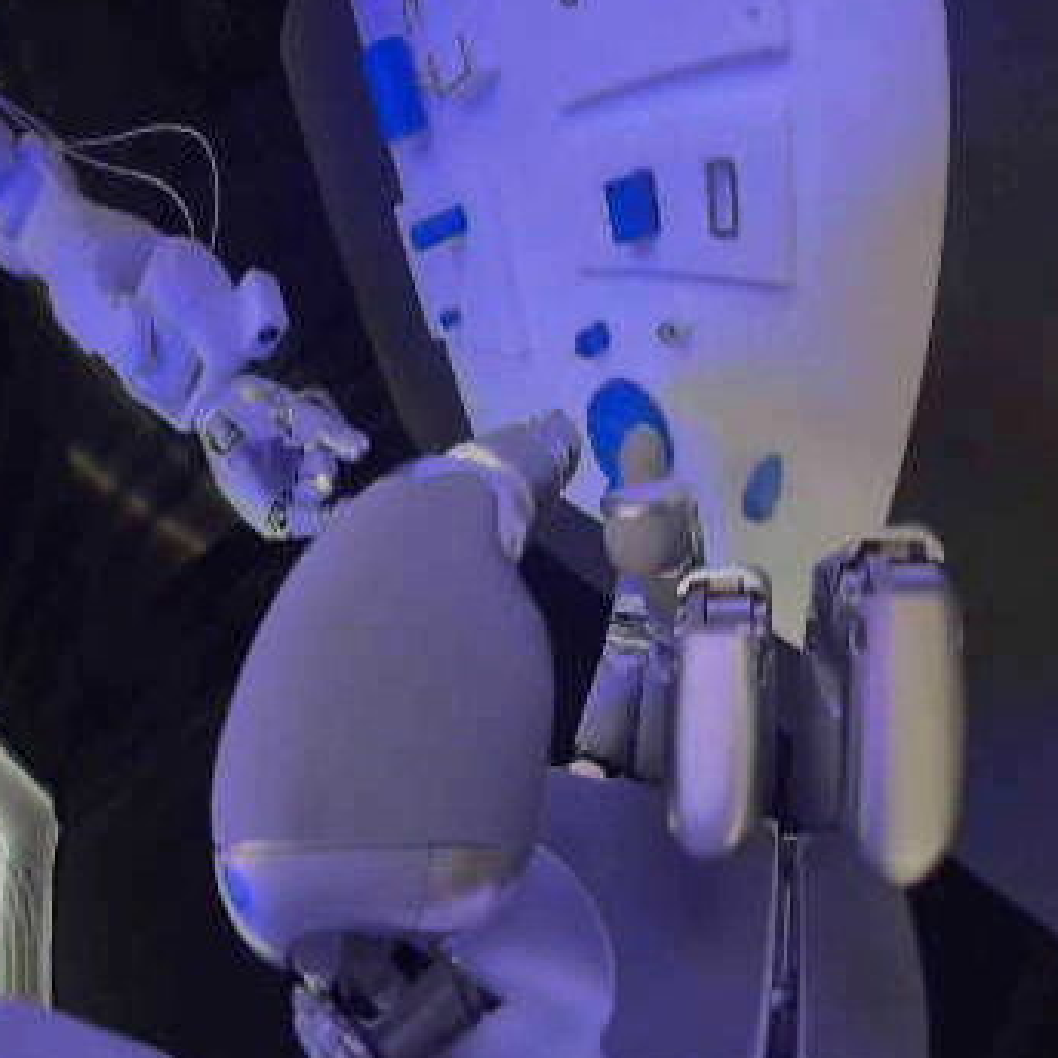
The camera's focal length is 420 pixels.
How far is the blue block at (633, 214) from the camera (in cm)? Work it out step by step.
Real size ≈ 2.1 cm
Edges: (628, 178), (637, 239)
Apparent size = √((637 − 628)² + (239 − 178)²) = 62 px
Depth = focal length × real size ÷ apparent size = 420 × 2.1 ÷ 62 = 14.2 cm
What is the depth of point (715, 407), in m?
0.195
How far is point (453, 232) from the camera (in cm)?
24.5
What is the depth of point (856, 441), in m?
0.145
